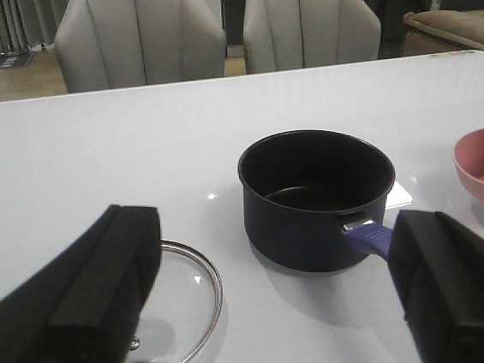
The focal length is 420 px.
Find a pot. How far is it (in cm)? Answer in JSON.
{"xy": [317, 185], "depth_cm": 55.0}
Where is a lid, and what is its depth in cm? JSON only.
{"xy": [182, 311], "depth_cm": 39.9}
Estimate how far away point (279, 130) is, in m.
0.724
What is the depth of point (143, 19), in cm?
130.3
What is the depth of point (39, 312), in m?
0.070
